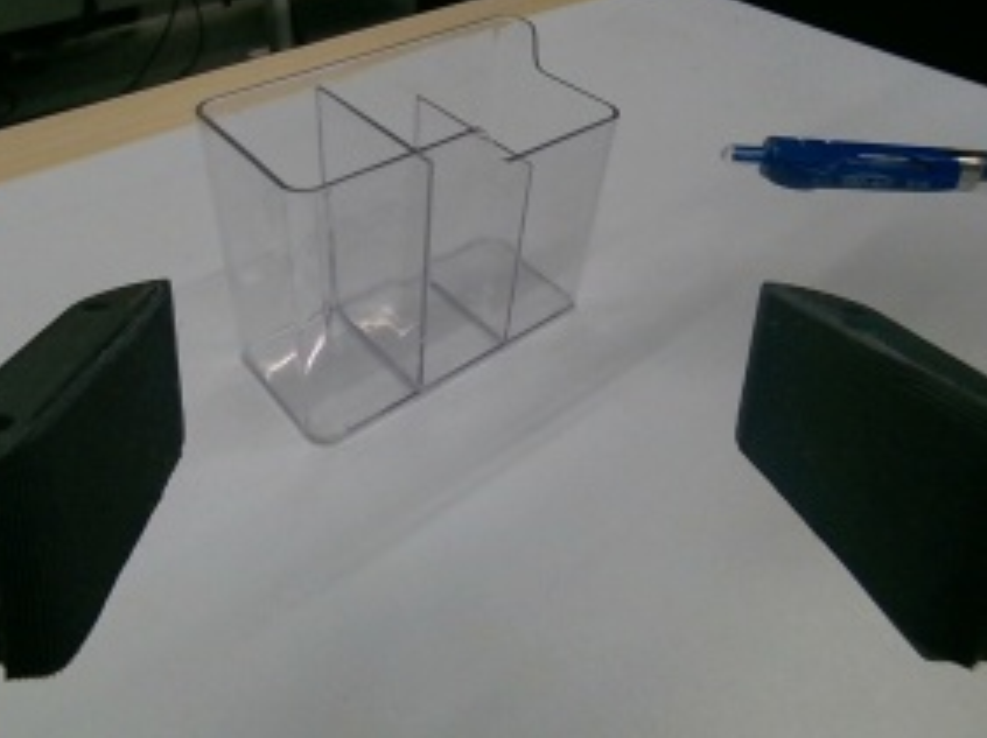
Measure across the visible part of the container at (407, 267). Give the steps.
Real span ≈ 11.5 cm
Opposite edges: (377, 53), (468, 366)
Span in the image = √((468 - 377)² + (366 - 53)²) = 326 px
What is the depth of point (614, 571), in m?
0.224
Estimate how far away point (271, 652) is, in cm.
20.5
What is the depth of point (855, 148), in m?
0.212
